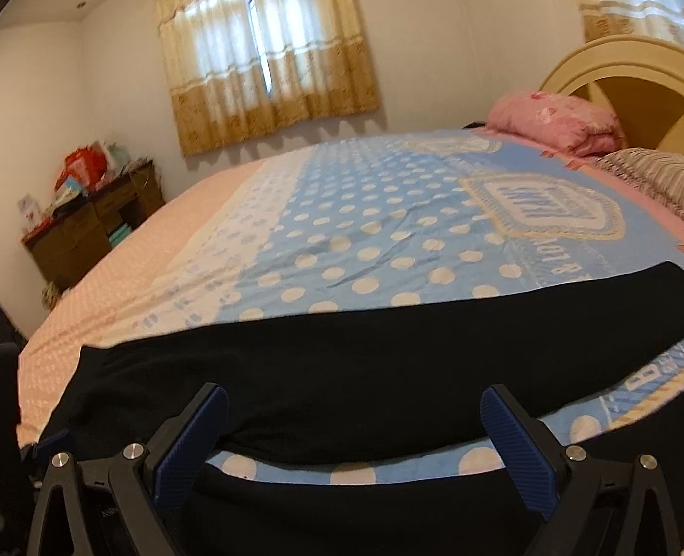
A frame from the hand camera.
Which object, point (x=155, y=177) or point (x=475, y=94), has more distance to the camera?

point (x=155, y=177)

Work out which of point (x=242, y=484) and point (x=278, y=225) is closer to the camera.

point (x=242, y=484)

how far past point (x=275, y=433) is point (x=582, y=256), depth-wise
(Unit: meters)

0.108 m

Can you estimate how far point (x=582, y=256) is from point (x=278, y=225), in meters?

0.510 m

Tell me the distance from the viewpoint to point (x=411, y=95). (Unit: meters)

1.876 m

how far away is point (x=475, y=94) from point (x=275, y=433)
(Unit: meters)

2.428 m

